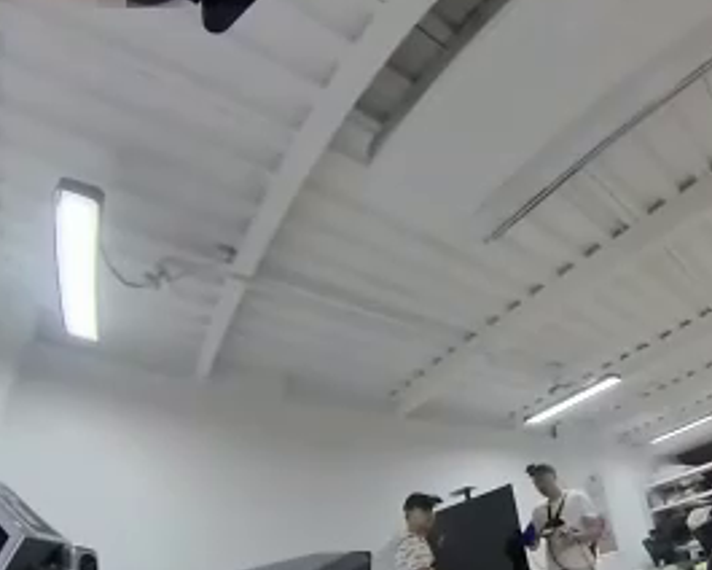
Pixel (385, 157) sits 1.65 meters from the camera.
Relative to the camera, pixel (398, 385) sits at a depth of 4.02 meters.
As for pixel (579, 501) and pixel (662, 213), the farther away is pixel (579, 501).
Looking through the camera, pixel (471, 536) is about 2.71 meters away.
